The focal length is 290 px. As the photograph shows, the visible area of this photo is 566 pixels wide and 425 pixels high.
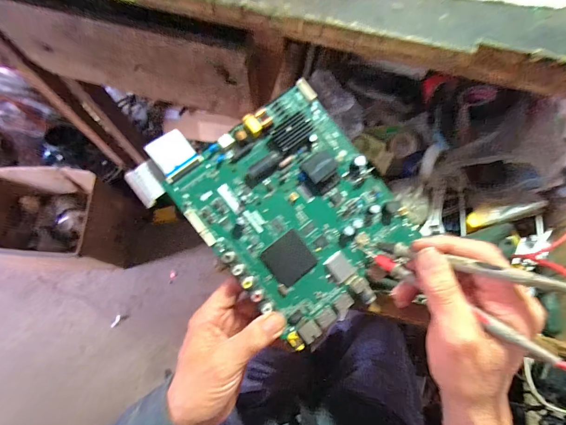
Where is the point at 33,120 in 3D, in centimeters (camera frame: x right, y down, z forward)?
(-91.7, -33.8, 105.9)

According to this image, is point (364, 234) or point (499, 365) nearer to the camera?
point (499, 365)

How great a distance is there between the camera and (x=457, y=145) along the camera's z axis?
0.386 m

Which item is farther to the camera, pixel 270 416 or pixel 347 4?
pixel 270 416

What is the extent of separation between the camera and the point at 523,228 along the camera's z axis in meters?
0.391

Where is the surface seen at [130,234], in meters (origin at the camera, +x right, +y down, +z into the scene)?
(-0.543, 0.079, 1.025)

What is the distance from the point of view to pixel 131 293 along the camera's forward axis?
1.028m

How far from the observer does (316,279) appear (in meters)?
0.272

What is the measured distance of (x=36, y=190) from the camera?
3.111 ft

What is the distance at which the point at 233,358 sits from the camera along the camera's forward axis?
0.754 feet

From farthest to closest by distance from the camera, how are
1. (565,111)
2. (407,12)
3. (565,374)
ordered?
1. (565,374)
2. (565,111)
3. (407,12)

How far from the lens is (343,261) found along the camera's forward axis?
0.901 feet

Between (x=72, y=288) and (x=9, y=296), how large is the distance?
0.893 ft

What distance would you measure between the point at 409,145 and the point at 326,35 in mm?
196

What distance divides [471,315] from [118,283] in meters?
1.085

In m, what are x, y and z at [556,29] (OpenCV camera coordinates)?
(0.255, -0.170, 0.268)

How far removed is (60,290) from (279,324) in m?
1.061

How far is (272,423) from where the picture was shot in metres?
0.389

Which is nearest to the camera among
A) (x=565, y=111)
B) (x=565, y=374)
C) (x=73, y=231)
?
(x=565, y=111)

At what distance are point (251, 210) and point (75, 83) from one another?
0.594m

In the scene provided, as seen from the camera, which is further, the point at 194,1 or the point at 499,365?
the point at 194,1

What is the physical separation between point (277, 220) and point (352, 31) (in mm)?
189

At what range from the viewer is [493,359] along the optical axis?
195 mm
